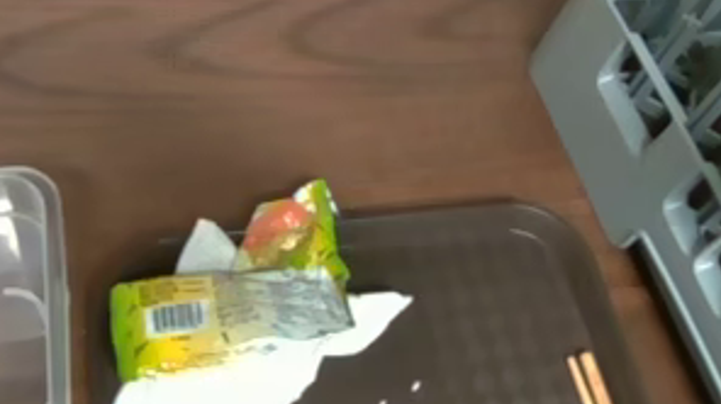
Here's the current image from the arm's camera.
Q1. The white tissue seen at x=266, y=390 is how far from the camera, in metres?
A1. 0.414

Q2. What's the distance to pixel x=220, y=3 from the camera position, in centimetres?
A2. 56.2

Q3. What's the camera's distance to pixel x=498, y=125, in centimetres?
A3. 55.2

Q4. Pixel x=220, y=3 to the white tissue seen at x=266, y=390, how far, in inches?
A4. 11.3

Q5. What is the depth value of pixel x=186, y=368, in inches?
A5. 15.7

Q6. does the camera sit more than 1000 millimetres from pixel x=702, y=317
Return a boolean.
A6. false

